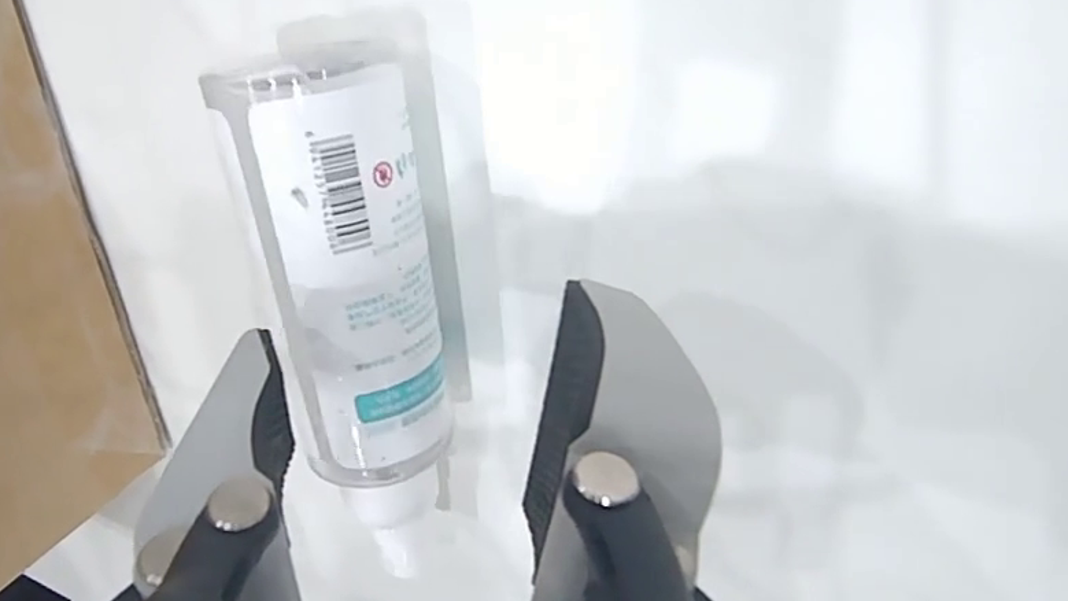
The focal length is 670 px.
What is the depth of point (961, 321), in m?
0.122
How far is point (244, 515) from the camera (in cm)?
7.8
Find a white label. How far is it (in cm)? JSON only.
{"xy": [339, 152], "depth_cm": 13.2}
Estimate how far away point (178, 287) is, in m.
0.226
